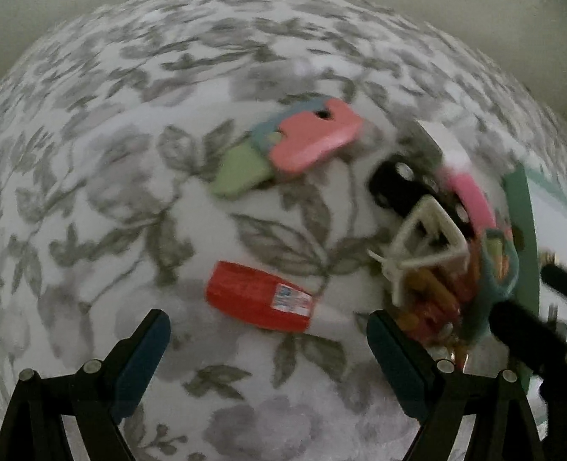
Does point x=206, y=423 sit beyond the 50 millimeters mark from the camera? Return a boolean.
true
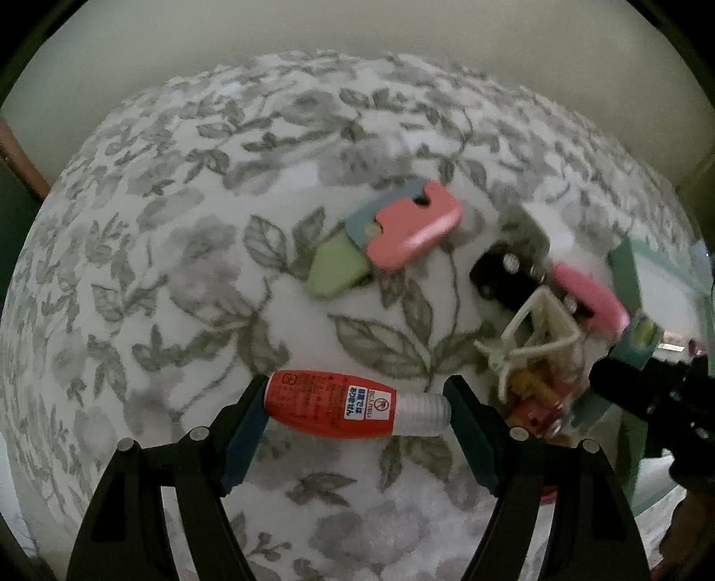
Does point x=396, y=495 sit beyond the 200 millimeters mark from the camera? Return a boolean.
false
